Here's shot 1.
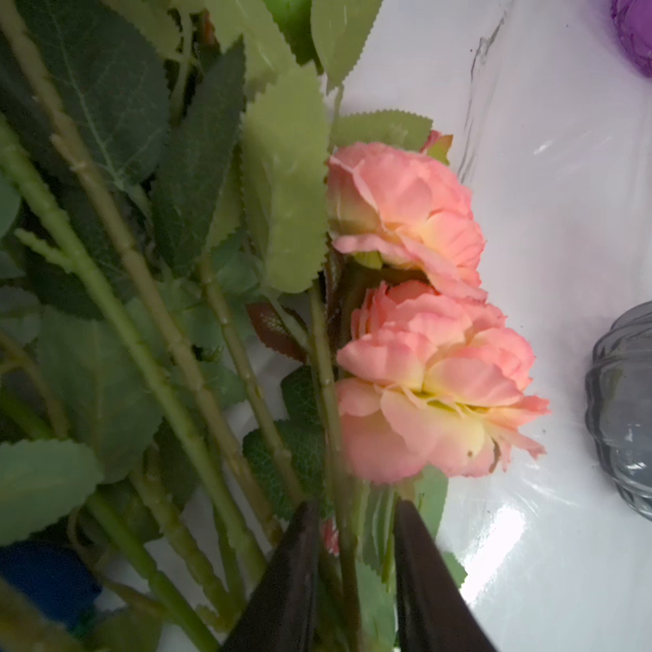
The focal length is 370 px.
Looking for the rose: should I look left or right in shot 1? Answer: Right.
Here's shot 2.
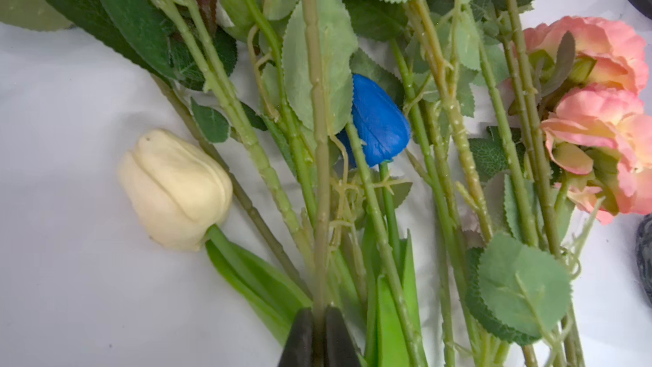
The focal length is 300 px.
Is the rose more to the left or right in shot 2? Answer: Right.
